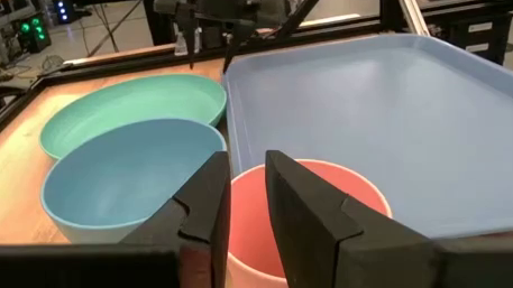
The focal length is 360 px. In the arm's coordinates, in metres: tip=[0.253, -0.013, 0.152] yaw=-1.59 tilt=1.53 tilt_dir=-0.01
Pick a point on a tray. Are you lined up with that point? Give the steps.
Tray: at (390, 105)
Going straight down, the gripper lands: below the image
Offset right in the image ≈ 0.195 m
Offset up in the image ≈ 0.326 m
Image right, in the arm's axes = (cos(yaw), sin(yaw)) = (cos(-1.59), sin(-1.59)) = (-0.019, -1.000)
Image up, in the arm's axes = (-sin(yaw), cos(yaw)) = (1.000, -0.019)
Move = offset right × image right + offset up × image up = 0.195 × (-0.019, -1.000) + 0.326 × (1.000, -0.019) = (0.322, -0.201) m
Goal = tip + move = (0.253, -0.013) + (0.322, -0.201) = (0.575, -0.214) m
Length of the move = √(0.322² + (-0.201)²) = 0.380 m
Lined up (within 0.02 m)? 0.380 ≥ 0.02, so no
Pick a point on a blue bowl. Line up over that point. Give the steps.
Blue bowl: at (112, 180)
Going straight down, the gripper lands: below the image
Offset right in the image ≈ -0.133 m
Offset up in the image ≈ 0.219 m
Image right, in the arm's axes = (cos(yaw), sin(yaw)) = (cos(-1.59), sin(-1.59)) = (-0.019, -1.000)
Image up, in the arm's axes = (-sin(yaw), cos(yaw)) = (1.000, -0.019)
Move = offset right × image right + offset up × image up = -0.133 × (-0.019, -1.000) + 0.219 × (1.000, -0.019) = (0.222, 0.129) m
Goal = tip + move = (0.253, -0.013) + (0.222, 0.129) = (0.475, 0.116) m
Length of the move = √(0.222² + 0.129²) = 0.257 m
Already lined up (within 0.02 m)? 0.257 ≥ 0.02, so no
